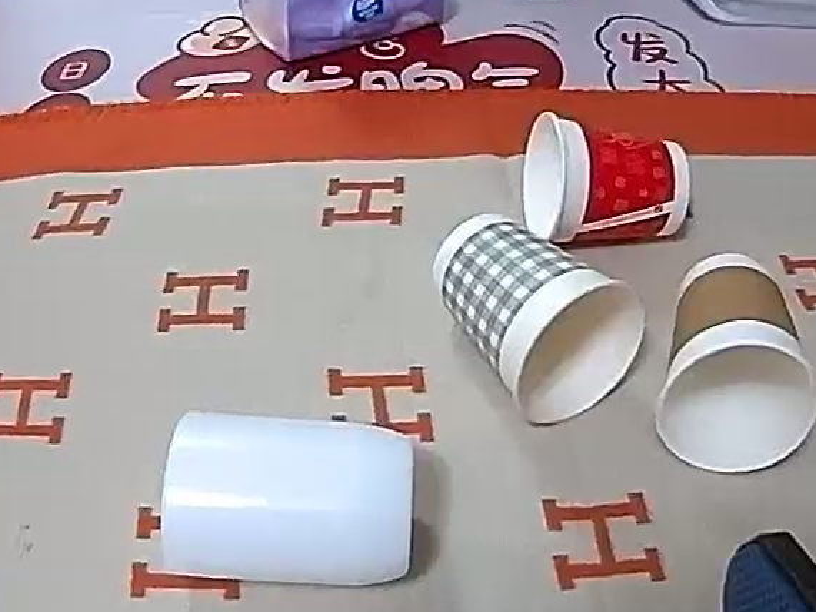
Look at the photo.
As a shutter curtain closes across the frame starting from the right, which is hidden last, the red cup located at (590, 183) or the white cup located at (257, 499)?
the white cup

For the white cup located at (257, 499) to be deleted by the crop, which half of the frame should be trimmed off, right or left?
left

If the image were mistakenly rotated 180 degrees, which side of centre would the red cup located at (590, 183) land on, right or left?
left

